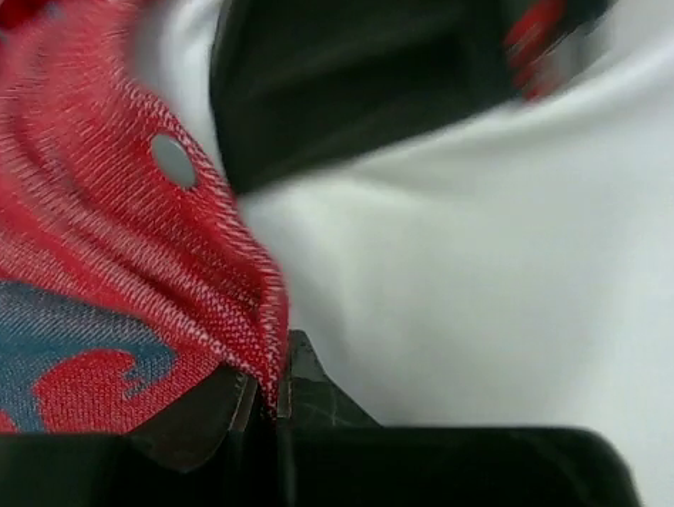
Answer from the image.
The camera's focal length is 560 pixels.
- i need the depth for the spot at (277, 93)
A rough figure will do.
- 13 cm.
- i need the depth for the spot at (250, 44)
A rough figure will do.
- 12 cm.
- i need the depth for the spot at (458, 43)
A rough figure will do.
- 12 cm.
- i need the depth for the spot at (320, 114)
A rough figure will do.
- 14 cm.
